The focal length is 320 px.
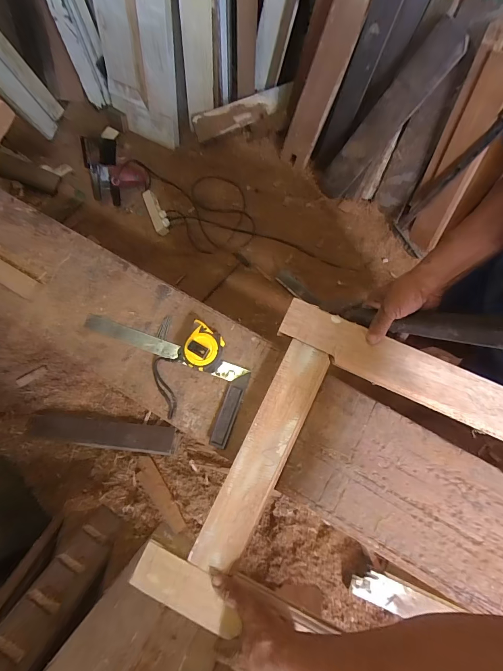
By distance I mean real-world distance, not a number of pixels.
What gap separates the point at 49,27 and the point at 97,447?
1.565 meters

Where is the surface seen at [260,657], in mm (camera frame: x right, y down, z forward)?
(11, 376, 373)

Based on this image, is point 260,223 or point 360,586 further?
point 260,223

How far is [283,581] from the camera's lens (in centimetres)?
83.9

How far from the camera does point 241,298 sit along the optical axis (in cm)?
127.2

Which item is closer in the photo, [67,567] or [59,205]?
[67,567]

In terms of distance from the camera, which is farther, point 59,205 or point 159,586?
point 59,205

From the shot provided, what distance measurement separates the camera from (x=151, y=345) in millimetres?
546

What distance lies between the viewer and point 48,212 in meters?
1.329

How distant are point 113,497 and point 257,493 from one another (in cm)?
59.8

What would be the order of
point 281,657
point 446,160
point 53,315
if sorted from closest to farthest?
point 281,657 → point 53,315 → point 446,160

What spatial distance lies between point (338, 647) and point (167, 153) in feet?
5.549

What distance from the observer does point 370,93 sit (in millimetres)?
1195

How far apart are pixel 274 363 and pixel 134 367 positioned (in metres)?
0.238

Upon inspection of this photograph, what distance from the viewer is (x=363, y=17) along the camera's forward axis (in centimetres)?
104.7

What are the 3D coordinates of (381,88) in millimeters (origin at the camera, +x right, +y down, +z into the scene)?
(484, -924, 1192)

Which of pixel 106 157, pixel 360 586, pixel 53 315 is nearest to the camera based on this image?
pixel 53 315

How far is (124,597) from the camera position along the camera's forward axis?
692 mm

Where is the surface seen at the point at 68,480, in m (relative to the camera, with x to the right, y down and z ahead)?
(-0.585, 0.462, 1.020)

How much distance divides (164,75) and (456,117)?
104.0 centimetres

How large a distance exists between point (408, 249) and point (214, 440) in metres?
1.140

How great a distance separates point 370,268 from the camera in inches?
50.41

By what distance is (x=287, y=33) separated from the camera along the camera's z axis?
4.624 ft
